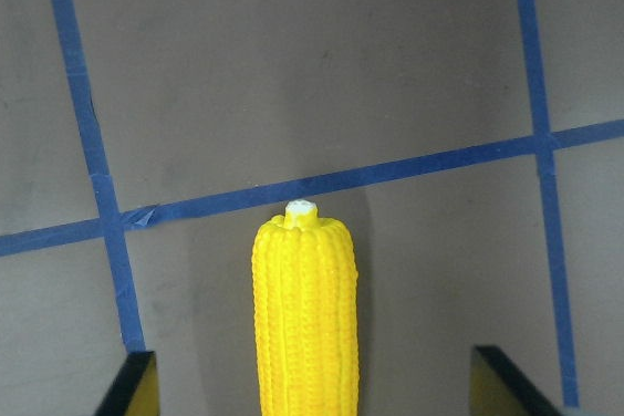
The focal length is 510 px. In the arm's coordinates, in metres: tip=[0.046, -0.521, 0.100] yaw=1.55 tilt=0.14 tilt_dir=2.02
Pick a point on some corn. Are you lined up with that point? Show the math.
Corn: at (305, 273)
Where the gripper would land: (281, 297)
Error right in the picture ≈ 0.011 m
Error up in the picture ≈ 0.011 m
Picture right, in the arm's axes = (cos(yaw), sin(yaw)) = (cos(1.55), sin(1.55)) = (0.021, 1.000)
Picture up, in the arm's axes = (-sin(yaw), cos(yaw)) = (-1.000, 0.021)
Move = error right × picture right + error up × picture up = 0.011 × (0.021, 1.000) + 0.011 × (-1.000, 0.021) = (-0.011, 0.011) m
Target = tip + move = (0.046, -0.521) + (-0.011, 0.011) = (0.035, -0.510) m
Length of the move = √((-0.011)² + 0.011²) = 0.016 m
Lined up (within 0.02 m)? 0.016 < 0.02, so yes
